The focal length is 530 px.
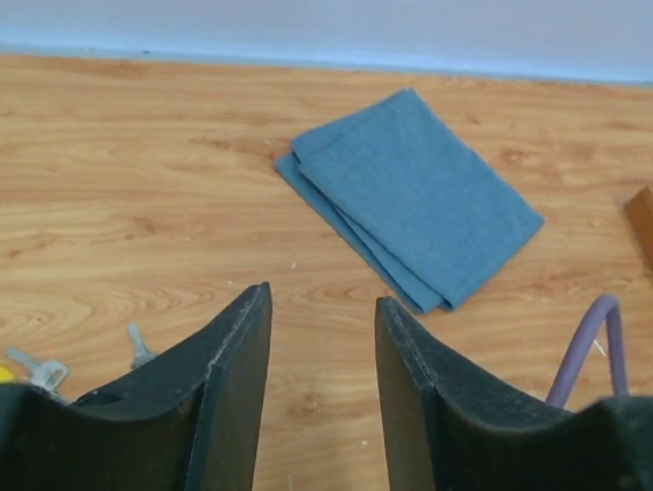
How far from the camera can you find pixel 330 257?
53.5 centimetres

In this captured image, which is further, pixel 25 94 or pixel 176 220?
pixel 25 94

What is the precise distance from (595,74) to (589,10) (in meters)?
0.138

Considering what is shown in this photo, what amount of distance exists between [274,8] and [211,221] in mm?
293

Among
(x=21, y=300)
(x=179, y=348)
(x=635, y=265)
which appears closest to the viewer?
(x=179, y=348)

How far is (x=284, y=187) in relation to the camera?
571 millimetres

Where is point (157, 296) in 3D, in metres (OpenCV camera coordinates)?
(-0.150, 0.045, 0.470)

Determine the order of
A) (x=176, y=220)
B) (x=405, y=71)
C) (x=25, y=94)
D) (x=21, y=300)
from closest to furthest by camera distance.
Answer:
(x=21, y=300) → (x=176, y=220) → (x=25, y=94) → (x=405, y=71)

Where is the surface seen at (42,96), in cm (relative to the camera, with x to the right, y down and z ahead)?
(-30.7, -16.2, 56.8)

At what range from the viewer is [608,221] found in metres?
0.657

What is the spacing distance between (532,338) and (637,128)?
1.461ft

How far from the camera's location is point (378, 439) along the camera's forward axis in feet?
1.458

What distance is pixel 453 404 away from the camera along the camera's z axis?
0.073 m

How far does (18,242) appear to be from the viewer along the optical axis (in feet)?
1.538

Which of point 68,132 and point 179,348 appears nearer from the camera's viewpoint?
point 179,348

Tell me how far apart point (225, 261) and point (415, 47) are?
0.427m

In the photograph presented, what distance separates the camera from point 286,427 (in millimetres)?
433

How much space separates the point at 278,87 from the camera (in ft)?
2.158

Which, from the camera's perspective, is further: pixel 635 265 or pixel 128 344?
pixel 635 265

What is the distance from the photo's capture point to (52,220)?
19.23 inches

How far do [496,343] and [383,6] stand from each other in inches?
17.16

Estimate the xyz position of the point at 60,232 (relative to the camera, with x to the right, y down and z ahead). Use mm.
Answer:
(-244, -12, 483)

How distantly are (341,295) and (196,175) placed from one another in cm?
19.7
